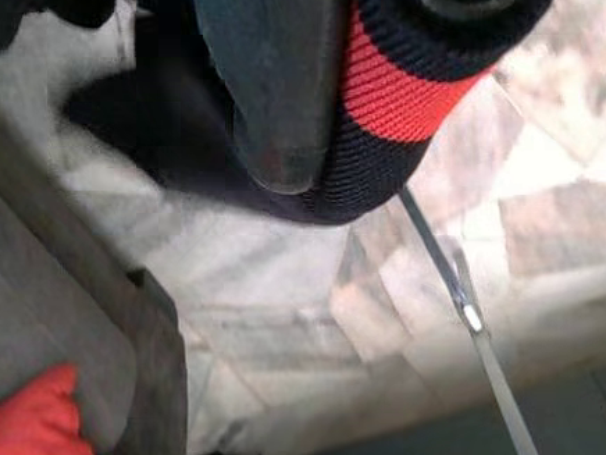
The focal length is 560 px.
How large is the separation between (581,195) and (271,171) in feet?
3.590

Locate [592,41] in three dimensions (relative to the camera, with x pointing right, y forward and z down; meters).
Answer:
(0.441, 0.834, -0.283)

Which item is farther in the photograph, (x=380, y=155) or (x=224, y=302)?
(x=224, y=302)

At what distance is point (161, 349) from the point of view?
0.913 m

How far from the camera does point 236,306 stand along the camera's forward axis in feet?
3.775

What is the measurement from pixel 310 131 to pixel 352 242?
93.9 centimetres

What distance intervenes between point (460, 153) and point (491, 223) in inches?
7.63

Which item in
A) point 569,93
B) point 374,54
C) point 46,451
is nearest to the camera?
point 374,54

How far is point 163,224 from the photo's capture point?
0.989 m

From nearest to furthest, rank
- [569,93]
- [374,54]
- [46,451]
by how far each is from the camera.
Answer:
[374,54] < [46,451] < [569,93]

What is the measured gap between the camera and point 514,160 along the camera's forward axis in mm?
980

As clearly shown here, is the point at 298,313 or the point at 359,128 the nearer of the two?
the point at 359,128

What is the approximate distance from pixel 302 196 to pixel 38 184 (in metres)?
0.860

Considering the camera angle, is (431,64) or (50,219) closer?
(431,64)

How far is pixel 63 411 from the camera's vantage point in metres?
0.665

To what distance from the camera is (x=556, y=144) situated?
955 millimetres

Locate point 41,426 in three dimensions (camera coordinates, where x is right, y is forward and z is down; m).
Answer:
(-0.292, 0.640, 0.221)

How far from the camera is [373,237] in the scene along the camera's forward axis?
98.9 centimetres

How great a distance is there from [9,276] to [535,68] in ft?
2.595

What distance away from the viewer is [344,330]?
3.941 feet

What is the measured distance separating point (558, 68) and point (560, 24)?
71 mm

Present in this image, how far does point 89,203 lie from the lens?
95.6cm

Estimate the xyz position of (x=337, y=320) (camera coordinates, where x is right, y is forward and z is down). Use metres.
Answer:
(0.071, 1.177, 0.192)
